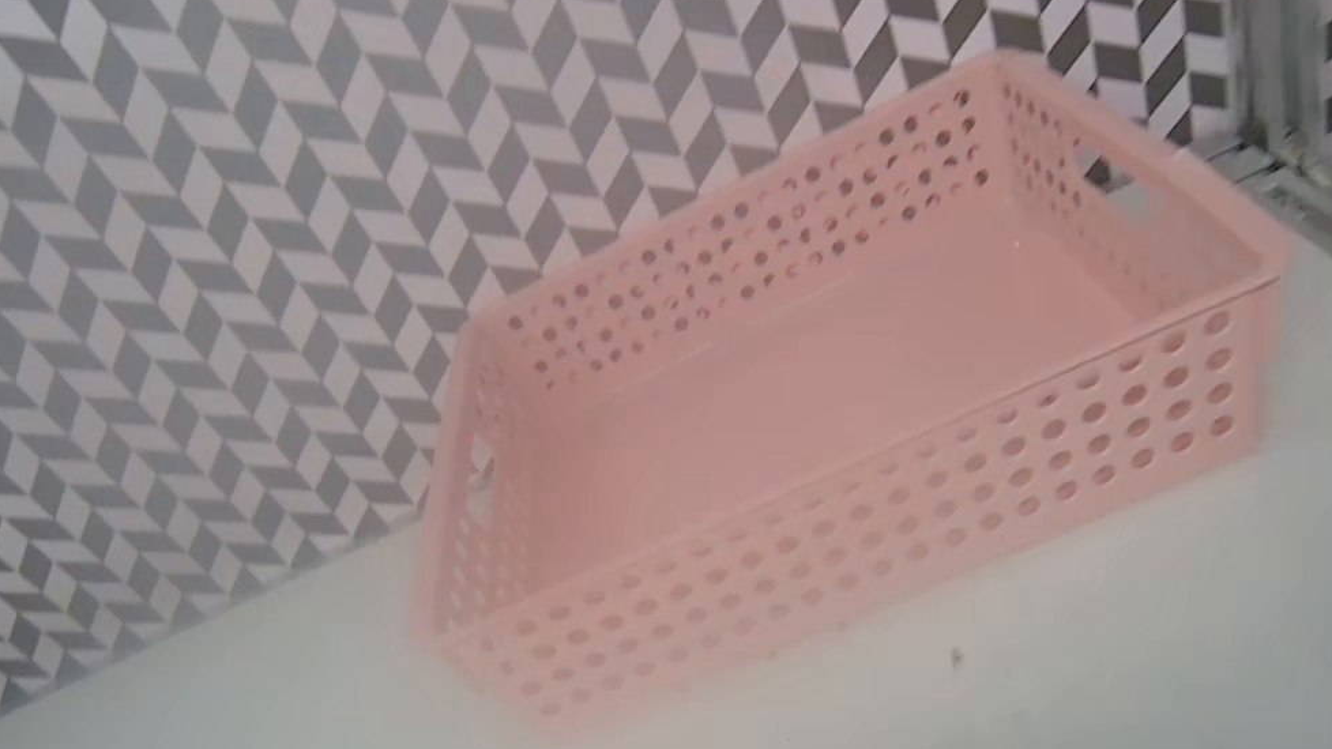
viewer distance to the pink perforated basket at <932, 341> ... 454 millimetres.
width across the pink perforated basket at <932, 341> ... 327 millimetres.
